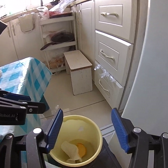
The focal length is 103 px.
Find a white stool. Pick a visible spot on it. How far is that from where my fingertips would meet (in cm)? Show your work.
Where the fingertips would meet: pixel (88, 113), depth ≈ 12.9 cm
White stool: pixel (79, 75), depth ≈ 79.9 cm
Forward = object depth − fingertip depth = 79.9 − 12.9 = 67.0 cm
Right of the fingertips ≈ -6.6 cm
Down from the fingertips ≈ -11.4 cm
Total distance = √(forward² + right² + down²) = √(67.0² + (-6.6)² + (-11.4)²) = 68.3 cm
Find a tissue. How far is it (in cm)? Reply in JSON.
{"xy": [70, 151], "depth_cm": 44.3}
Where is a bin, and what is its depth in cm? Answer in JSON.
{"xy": [92, 128], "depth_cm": 42.4}
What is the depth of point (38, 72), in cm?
60.0
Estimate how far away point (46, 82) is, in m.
0.701
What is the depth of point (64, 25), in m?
1.065
